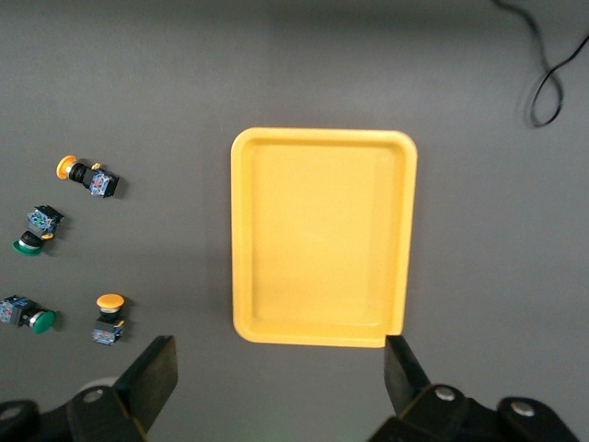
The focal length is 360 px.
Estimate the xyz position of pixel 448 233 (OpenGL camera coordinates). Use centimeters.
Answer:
(23.5, -1.7, -55.1)

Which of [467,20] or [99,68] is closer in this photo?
[467,20]

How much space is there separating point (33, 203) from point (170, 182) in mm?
237

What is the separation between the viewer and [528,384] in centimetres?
59.3

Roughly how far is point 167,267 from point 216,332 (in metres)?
0.138

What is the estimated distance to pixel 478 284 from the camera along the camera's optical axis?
1.850ft

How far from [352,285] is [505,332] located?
10.36 inches

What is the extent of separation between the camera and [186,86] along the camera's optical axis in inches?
20.88

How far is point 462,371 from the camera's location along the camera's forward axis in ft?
1.951

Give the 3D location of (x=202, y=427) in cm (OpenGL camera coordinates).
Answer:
(-17.4, -37.5, -64.5)

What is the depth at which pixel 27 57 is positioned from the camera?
1.758ft

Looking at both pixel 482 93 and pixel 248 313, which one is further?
pixel 248 313

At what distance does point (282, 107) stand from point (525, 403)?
49.3cm

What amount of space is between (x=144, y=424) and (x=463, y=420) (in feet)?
0.330

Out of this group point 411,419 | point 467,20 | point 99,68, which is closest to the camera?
point 411,419

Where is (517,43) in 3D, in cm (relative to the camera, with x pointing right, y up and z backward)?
(30.9, 25.0, -49.4)

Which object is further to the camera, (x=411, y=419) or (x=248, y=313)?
(x=248, y=313)

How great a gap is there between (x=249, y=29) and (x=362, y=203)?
0.993 feet

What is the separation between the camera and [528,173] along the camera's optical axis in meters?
0.527

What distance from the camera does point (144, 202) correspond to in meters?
0.569

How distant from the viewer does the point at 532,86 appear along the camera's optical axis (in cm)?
50.4

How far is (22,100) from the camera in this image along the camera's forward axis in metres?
0.549

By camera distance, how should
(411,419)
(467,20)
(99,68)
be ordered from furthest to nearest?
(99,68) → (467,20) → (411,419)
